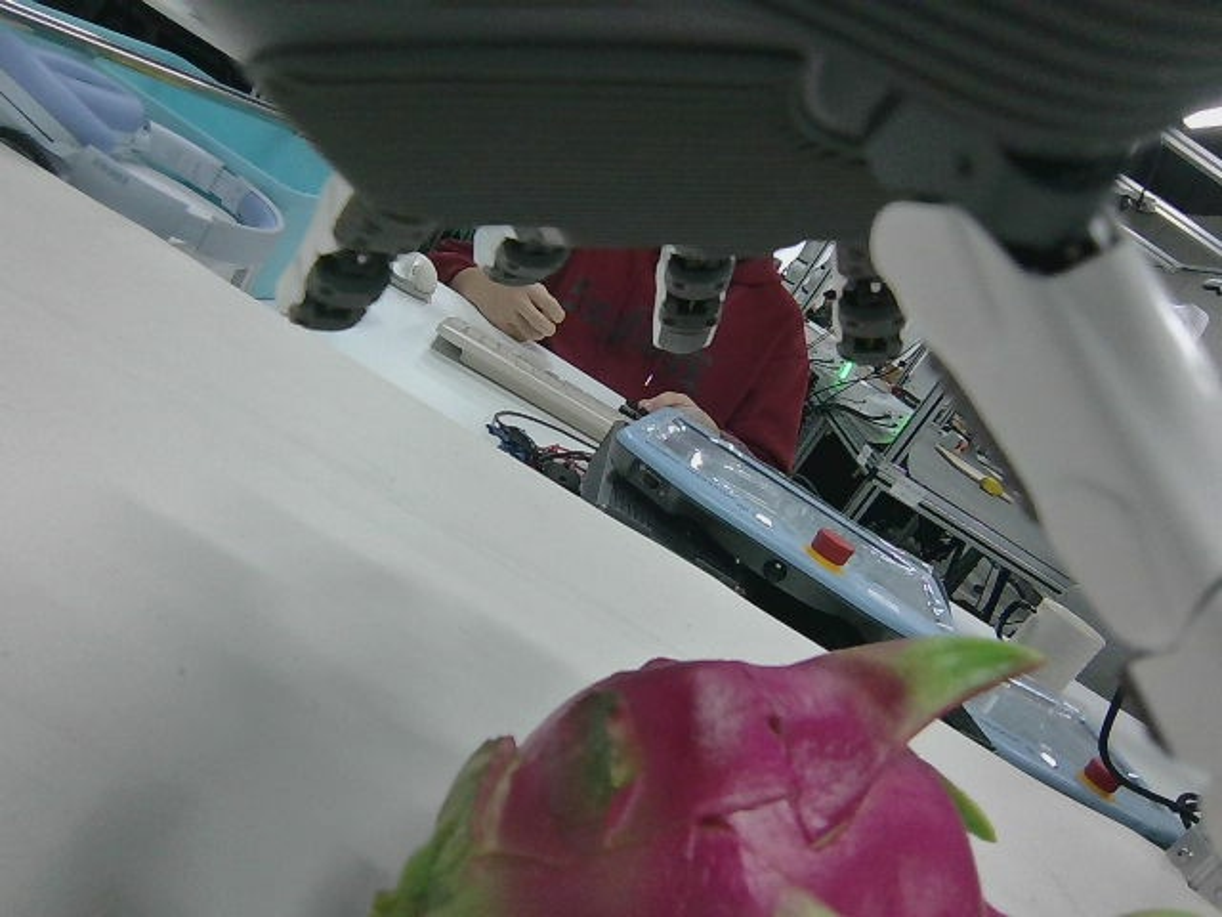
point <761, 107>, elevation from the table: 0.182m
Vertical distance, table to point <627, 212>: 0.168m
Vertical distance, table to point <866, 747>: 0.103m
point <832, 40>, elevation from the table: 0.189m
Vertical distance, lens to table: 0.172m
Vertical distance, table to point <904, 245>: 0.180m
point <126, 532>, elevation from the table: 0.000m
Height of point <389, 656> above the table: 0.000m
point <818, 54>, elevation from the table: 0.187m
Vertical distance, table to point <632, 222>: 0.167m
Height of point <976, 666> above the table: 0.125m
